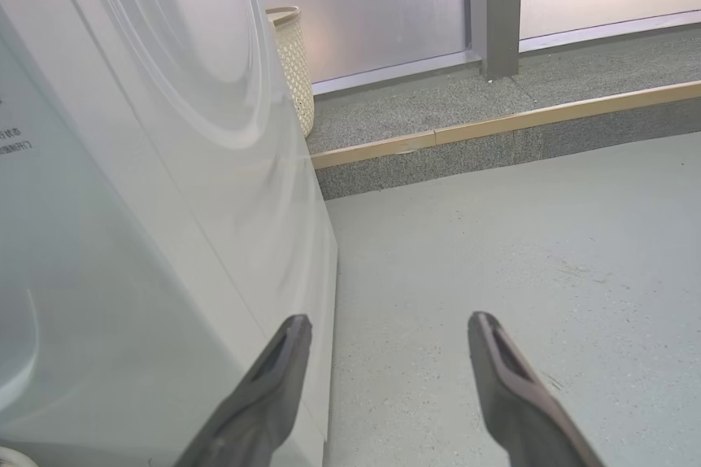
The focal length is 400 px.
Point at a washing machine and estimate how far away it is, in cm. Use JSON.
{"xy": [103, 250], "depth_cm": 20.6}
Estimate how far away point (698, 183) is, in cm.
71.1
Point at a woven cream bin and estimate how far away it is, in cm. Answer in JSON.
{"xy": [284, 15], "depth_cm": 70.6}
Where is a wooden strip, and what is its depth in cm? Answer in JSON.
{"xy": [403, 144], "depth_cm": 80.7}
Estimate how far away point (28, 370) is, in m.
0.273
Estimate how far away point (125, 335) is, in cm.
24.9
